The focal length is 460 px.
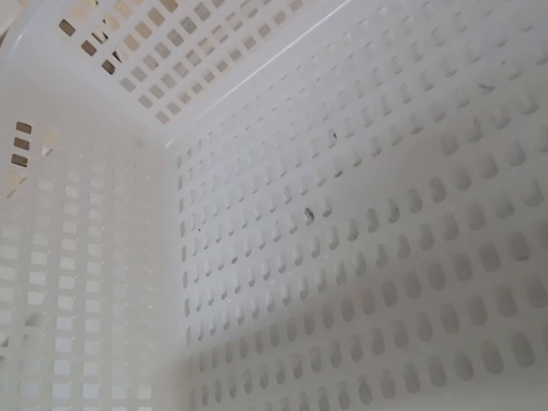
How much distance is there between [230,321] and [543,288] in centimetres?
13.8

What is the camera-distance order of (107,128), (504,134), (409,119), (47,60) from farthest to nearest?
(107,128) > (47,60) > (409,119) > (504,134)

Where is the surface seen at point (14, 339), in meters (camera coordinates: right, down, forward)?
(-0.118, 0.057, 0.196)

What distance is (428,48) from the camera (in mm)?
214

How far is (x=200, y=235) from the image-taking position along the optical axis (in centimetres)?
26.5

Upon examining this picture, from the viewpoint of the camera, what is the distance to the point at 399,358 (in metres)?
0.173

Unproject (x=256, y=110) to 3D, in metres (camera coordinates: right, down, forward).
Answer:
(-0.010, -0.049, 0.270)

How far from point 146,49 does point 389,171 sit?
0.153 m

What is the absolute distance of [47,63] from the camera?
258 mm

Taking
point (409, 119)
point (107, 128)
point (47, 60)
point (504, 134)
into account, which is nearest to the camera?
point (504, 134)

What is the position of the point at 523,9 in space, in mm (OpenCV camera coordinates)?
(96, -69, 193)

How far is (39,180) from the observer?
0.239 m

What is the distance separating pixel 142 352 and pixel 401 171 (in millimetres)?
154

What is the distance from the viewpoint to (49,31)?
0.813ft

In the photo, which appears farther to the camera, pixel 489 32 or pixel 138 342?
pixel 138 342

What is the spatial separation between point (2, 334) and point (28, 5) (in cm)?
15.8

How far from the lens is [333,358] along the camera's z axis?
189 mm

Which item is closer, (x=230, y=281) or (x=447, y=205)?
(x=447, y=205)

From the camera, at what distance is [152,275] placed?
0.258 m

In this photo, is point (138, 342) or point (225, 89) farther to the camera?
point (225, 89)

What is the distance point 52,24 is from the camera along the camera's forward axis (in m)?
0.245

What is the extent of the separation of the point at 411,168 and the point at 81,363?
17.4 cm

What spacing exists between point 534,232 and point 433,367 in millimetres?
56
